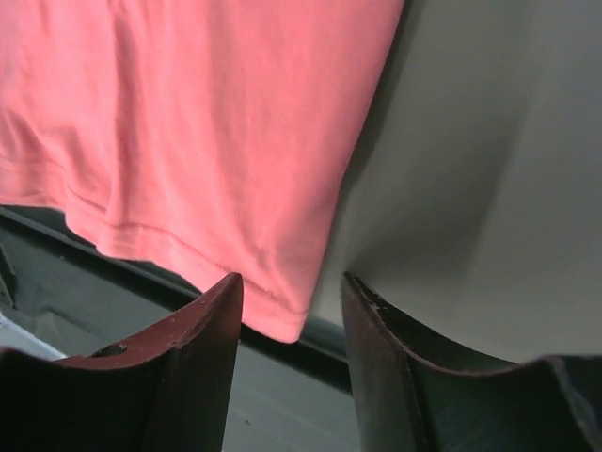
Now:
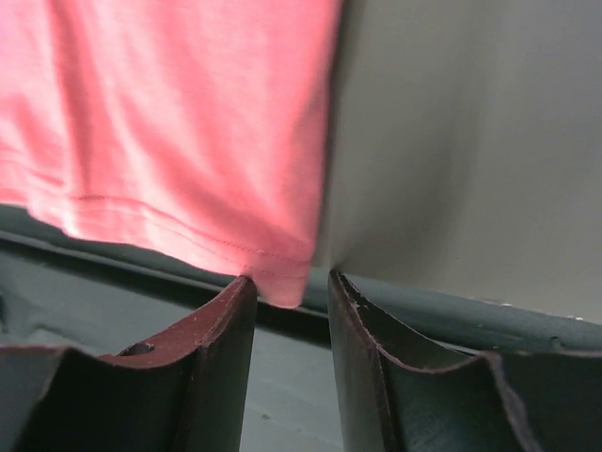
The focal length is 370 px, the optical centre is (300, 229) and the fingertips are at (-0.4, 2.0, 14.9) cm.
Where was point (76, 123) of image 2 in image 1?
[124, 168]
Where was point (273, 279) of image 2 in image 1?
[275, 318]
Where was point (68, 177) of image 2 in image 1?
[110, 209]
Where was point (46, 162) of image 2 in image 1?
[88, 186]
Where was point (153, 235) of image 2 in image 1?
[175, 259]
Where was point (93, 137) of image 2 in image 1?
[136, 177]
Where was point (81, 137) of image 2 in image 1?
[127, 178]
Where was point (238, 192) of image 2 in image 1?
[253, 243]
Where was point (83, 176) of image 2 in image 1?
[123, 209]
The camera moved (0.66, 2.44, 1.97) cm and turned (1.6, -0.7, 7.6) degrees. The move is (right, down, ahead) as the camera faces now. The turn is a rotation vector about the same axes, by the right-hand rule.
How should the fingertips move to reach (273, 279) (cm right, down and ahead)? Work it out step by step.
Same point in image 1: (275, 318)
Lens distortion: small
With the camera's turn undone = (275, 318) rotated by (-1.6, 0.7, -7.6) degrees = (292, 331)
Parallax in y = 331 - 279 = 52 px
Pixels from centre = 331 - 229 = 102 px
Depth = (focal length * move down - pixels from centre * move ahead) / parallax = (370 * 2.44 - 102 * 1.97) / 52 = (902.8 - 200.94) / 52 = 701.86 / 52 = 13.5 cm
Right of the camera = (x - centre x) * depth / focal length = (273 - 300) * 13.5 / 370 = -1.0 cm
Down from the camera = (y - centre y) * depth / focal length = (279 - 229) * 13.5 / 370 = 1.8 cm
From the fingertips = (right, down, depth) - fingertips = (-1.0, 1.8, 13.5) - (-0.4, 2.0, 14.9) = (-0.6, -0.2, -1.4) cm
Between the fingers? maybe
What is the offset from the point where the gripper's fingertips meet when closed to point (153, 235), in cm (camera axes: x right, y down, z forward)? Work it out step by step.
Same point in image 1: (175, 259)
Lens distortion: small
With the camera's turn undone = (175, 259) rotated by (-1.6, 0.7, -7.6) degrees = (185, 285)
Parallax in y = 285 - 235 = 50 px
Pixels from centre = 285 - 229 = 56 px
Depth = (focal length * move down - pixels from centre * move ahead) / parallax = (370 * 2.44 - 56 * 1.97) / 50 = (902.8 - 110.32) / 50 = 792.48 / 50 = 15.8 cm
Right of the camera = (x - centre x) * depth / focal length = (153 - 300) * 15.8 / 370 = -6.3 cm
Down from the camera = (y - centre y) * depth / focal length = (235 - 229) * 15.8 / 370 = 0.3 cm
From the fingertips = (right, down, depth) - fingertips = (-6.3, 0.3, 15.8) - (-0.4, 2.0, 14.9) = (-5.9, -1.7, 0.9) cm
Between the fingers? no
